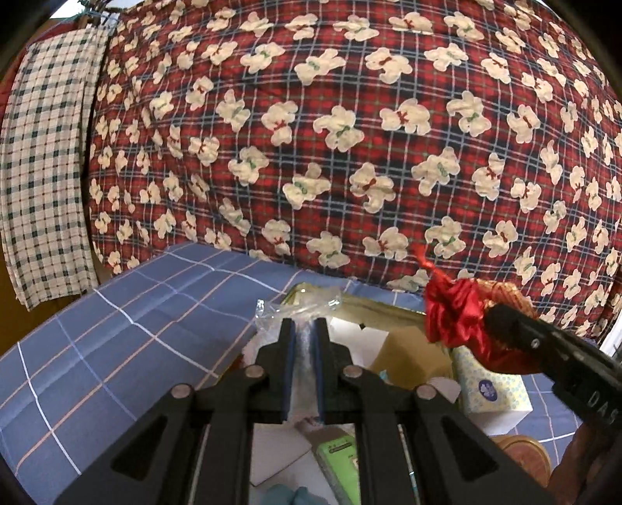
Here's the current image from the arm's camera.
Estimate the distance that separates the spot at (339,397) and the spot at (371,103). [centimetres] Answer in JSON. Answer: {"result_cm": 35.9}
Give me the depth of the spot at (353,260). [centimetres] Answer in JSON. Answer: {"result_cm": 40.3}
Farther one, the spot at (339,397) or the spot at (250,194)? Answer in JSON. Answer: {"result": "spot at (250,194)"}
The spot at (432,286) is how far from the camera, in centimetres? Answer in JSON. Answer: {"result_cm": 11.2}
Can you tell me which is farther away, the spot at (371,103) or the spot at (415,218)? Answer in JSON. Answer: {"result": "spot at (415,218)"}
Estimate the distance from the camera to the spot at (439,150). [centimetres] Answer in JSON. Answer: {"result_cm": 27.6}
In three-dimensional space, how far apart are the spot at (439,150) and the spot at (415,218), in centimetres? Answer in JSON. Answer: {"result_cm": 11.6}
